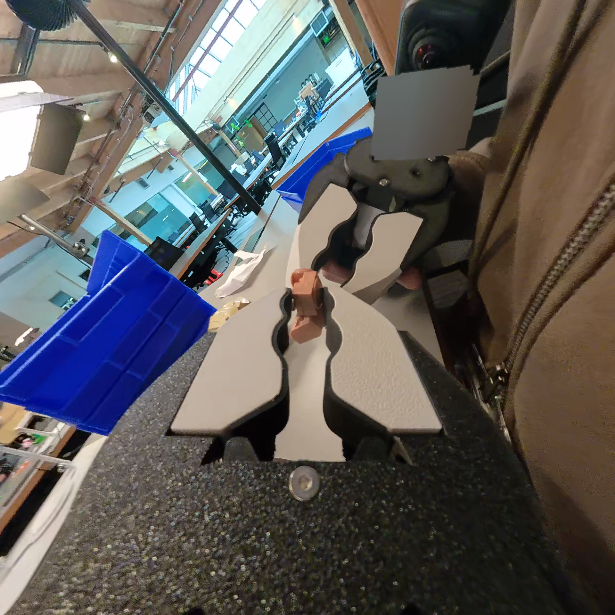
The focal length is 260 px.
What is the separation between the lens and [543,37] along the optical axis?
11.3 centimetres

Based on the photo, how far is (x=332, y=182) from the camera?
18.1 centimetres

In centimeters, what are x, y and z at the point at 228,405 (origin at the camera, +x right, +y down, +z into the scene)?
(-2.1, 2.6, 6.9)

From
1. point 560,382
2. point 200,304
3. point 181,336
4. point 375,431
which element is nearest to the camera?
point 375,431

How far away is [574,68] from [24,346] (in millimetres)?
5389

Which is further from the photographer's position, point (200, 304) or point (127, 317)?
point (200, 304)

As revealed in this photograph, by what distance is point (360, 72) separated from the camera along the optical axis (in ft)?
14.304

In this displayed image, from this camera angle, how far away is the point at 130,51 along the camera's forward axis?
170.30 inches

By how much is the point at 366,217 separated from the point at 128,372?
320 mm

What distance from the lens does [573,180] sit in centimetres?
9.5

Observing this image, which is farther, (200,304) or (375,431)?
(200,304)

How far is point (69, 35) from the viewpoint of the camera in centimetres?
336.5

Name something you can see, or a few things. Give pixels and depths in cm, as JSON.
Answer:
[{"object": "blue bin", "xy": [110, 349], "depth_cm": 30.7}, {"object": "white table", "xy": [412, 316], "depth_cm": 21.9}, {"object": "brown lego assembly", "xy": [304, 309], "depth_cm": 13.0}]

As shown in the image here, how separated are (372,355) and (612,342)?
72mm

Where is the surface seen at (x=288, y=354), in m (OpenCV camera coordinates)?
(-0.022, 0.054, 0.299)

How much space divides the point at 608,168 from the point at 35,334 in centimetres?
523.3

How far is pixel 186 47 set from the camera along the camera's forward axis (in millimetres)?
4618

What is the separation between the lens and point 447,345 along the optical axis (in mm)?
189
